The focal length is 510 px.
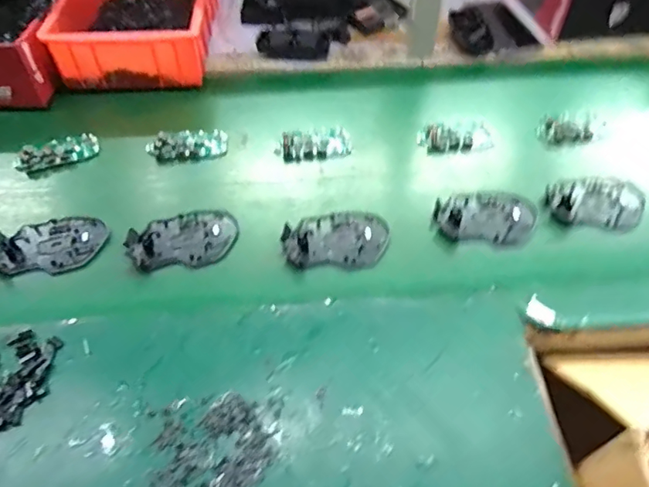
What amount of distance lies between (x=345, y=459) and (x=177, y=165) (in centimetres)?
41.3

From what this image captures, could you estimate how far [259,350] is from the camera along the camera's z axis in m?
0.484

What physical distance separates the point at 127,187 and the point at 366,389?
38.4 cm

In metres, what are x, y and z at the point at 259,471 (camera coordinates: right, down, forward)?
(-0.052, 0.184, 0.417)

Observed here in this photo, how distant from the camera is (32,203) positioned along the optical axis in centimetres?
60.7

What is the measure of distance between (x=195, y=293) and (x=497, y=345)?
1.002 ft

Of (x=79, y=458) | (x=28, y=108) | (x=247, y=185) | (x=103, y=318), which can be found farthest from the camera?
(x=28, y=108)

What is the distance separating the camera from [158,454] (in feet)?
1.401

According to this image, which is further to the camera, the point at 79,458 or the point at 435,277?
the point at 435,277

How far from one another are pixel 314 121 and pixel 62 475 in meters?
0.541

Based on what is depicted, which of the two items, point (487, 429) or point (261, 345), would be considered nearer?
point (487, 429)

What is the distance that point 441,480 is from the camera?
418 millimetres

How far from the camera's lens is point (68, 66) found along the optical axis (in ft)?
2.257

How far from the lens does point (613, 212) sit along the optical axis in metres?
0.588

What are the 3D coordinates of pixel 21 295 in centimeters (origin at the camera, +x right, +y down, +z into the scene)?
(-31.0, 5.3, 53.1)

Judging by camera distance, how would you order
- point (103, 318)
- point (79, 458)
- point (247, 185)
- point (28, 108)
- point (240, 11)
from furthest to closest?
point (240, 11) → point (28, 108) → point (247, 185) → point (103, 318) → point (79, 458)

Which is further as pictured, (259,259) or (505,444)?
(259,259)

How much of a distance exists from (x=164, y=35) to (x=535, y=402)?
0.612 m

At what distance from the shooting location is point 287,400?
1.491 feet

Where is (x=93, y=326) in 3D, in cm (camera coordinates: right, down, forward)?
(-22.4, 8.1, 50.4)

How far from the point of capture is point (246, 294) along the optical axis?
527 millimetres

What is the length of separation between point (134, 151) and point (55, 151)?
0.096 m

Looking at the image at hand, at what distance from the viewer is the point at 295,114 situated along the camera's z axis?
2.491 feet
